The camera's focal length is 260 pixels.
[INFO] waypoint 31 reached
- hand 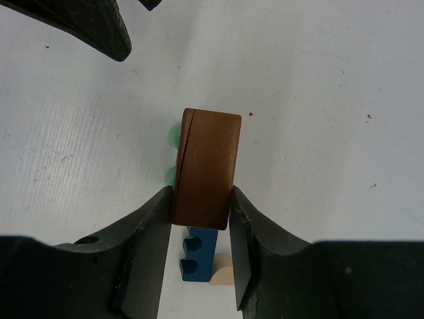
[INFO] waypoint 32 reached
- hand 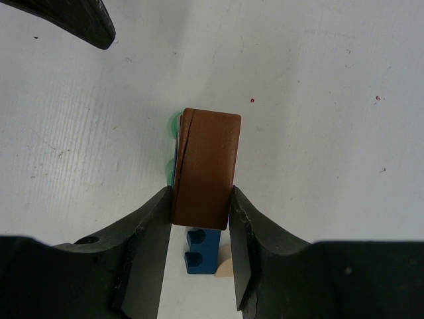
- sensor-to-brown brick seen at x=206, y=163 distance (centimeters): 13.0
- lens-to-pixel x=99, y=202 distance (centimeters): 26.4
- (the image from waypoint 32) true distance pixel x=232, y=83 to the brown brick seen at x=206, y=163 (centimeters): 16.9
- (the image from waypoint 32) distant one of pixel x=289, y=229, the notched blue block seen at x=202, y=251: pixel x=289, y=229
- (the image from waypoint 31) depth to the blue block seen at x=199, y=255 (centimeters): 26.8
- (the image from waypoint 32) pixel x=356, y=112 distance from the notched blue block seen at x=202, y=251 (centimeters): 24.1
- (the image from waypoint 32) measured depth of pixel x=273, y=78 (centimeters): 28.3
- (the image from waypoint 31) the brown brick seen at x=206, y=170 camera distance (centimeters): 13.0
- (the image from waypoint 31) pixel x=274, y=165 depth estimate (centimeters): 30.9
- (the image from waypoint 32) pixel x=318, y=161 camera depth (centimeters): 30.9
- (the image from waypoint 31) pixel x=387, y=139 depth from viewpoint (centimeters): 34.0
